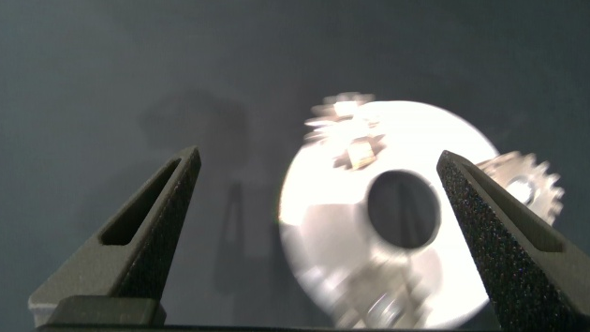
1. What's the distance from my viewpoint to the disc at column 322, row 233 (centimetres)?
~17.9 cm
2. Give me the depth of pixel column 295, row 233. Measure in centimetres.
~18.1 cm
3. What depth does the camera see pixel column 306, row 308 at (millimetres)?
~179 mm
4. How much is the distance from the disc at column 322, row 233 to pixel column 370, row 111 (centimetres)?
~8.3 cm
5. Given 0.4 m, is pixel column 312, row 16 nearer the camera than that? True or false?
true
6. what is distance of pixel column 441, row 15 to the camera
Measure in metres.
~0.213 m
